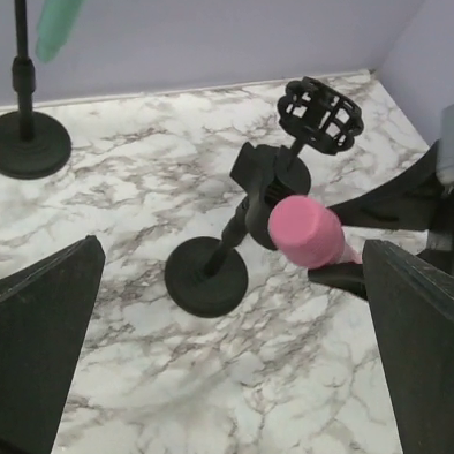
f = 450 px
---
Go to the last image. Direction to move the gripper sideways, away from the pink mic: left.
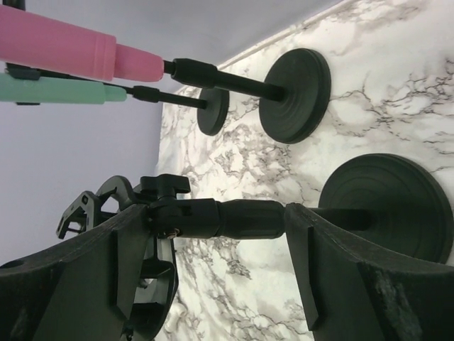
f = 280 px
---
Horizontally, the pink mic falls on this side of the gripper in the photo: left
